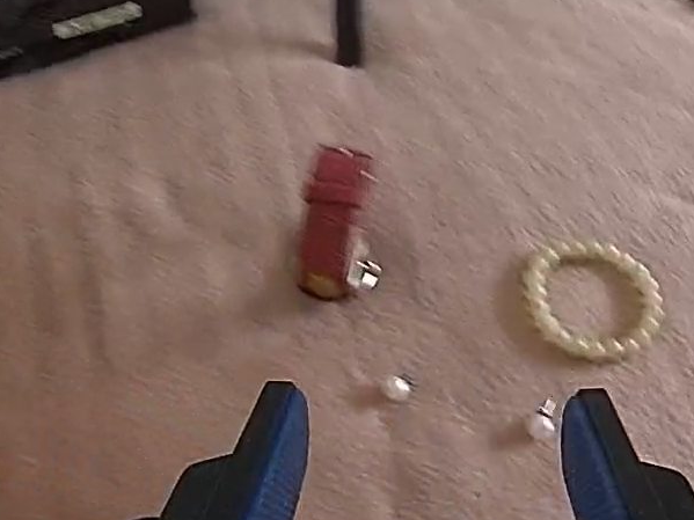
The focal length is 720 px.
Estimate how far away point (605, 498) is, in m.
0.088
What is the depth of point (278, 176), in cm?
31.4
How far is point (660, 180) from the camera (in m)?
0.347
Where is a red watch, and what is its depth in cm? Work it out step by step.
Position in the image: (336, 269)
Endpoints: (338, 147), (338, 299)
Size in the image = 299 - 147 = 152 px
Actual size ≈ 5.6 cm
Depth = focal length × actual size / size in the image = 720 × 5.6 / 152 = 26.5 cm
